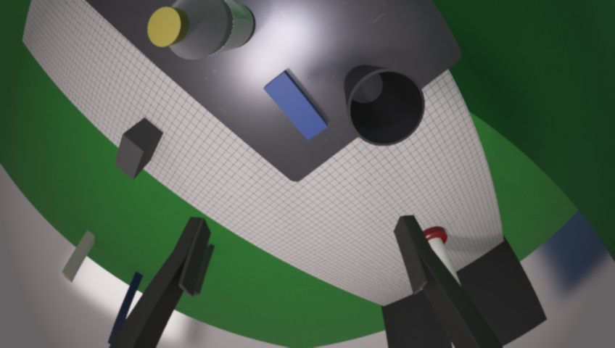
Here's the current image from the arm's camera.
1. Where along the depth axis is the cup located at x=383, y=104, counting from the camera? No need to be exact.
Approx. 283 millimetres.
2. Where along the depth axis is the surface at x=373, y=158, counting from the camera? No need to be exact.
Approx. 369 millimetres.
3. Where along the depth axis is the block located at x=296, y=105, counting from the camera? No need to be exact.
Approx. 295 millimetres.
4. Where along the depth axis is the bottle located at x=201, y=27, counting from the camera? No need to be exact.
Approx. 137 millimetres.
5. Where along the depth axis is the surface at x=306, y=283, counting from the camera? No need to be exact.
Approx. 2174 millimetres.
